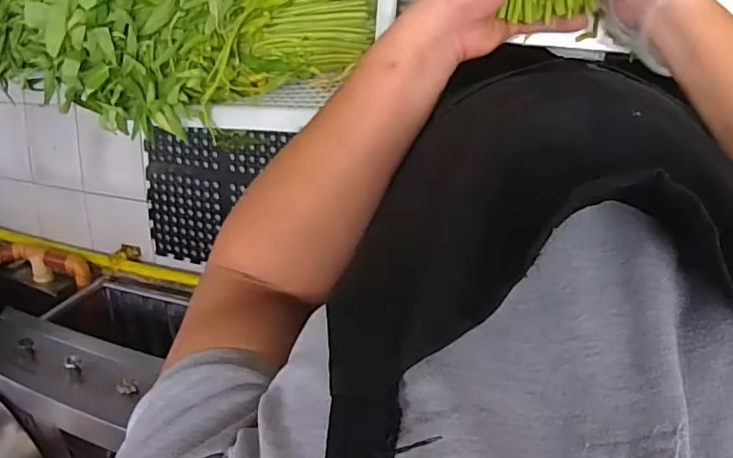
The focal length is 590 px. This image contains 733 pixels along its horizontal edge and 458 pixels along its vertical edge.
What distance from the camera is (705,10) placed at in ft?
1.166

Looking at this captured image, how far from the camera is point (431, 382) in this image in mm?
225

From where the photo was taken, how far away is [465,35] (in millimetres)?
435

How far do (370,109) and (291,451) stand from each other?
27.3cm

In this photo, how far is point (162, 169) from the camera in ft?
5.773

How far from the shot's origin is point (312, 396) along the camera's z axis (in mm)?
243

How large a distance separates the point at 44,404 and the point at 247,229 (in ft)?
3.670

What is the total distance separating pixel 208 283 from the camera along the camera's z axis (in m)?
0.401

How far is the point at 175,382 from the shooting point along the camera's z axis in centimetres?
30.6

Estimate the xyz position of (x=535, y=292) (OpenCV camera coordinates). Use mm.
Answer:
(76, 30, 259)

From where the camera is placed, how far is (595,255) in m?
0.260

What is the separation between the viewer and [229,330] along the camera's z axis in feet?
1.107

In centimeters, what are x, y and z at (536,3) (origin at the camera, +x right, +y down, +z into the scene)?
(13.8, -18.8, 44.8)

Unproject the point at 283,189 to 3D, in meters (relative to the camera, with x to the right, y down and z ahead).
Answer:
(-0.060, -0.027, 0.421)
